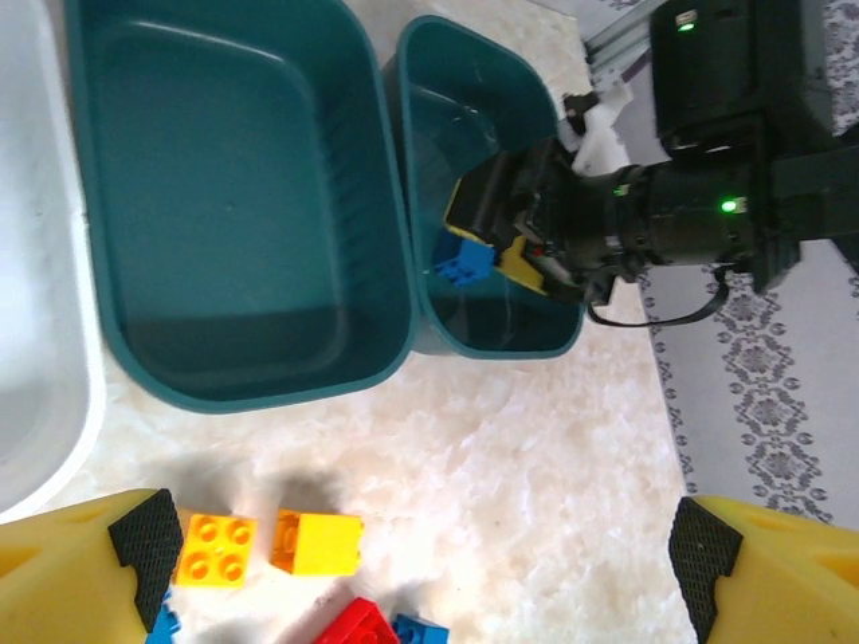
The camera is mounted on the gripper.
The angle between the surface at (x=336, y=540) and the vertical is 88°.
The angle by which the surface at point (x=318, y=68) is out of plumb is 9°.
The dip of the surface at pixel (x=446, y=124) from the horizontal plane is 4°.
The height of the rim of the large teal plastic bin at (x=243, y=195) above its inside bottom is 6.3 cm.
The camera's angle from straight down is 40°.
